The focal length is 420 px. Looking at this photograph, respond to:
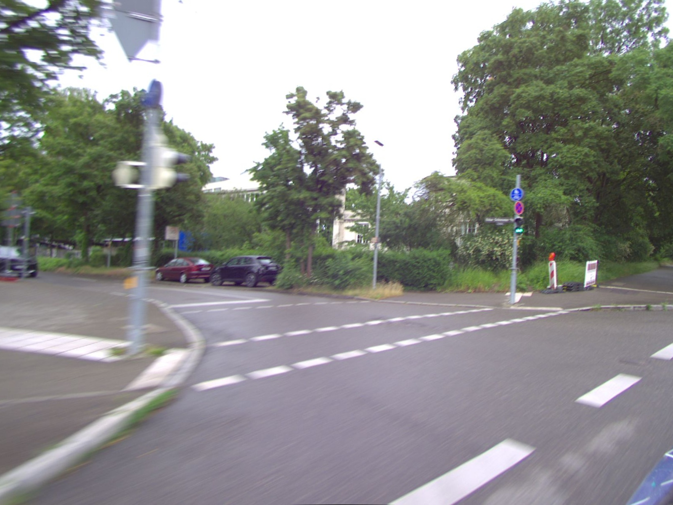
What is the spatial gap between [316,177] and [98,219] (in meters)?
19.4

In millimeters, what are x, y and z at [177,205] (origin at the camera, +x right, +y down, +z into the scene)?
(-10125, -2882, 26819)

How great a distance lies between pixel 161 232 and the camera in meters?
27.9

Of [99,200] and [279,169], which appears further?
[99,200]

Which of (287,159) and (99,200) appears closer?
(287,159)

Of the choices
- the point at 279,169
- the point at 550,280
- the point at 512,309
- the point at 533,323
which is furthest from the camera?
the point at 279,169

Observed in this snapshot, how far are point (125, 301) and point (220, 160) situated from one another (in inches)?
2153

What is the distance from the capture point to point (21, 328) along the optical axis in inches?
264

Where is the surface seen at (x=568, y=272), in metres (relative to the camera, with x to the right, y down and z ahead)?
(9.52, 0.79, 16.97)

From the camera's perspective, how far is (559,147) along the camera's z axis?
20.8m

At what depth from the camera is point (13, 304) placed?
8.57 meters

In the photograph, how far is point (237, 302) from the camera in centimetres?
1247

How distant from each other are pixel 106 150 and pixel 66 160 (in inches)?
276

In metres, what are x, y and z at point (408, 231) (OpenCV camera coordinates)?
(3.78, -1.06, 21.84)

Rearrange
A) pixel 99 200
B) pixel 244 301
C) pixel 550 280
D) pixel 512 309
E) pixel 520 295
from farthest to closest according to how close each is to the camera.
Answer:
pixel 99 200
pixel 550 280
pixel 520 295
pixel 244 301
pixel 512 309

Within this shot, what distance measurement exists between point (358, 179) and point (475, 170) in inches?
398

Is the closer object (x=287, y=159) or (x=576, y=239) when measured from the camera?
(x=287, y=159)

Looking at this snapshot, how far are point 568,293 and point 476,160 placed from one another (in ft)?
30.9

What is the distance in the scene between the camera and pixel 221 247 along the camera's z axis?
29.0 m

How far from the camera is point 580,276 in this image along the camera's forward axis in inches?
676

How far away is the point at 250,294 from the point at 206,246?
16.7m

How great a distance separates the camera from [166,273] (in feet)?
80.3

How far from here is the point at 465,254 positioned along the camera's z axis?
68.3 ft
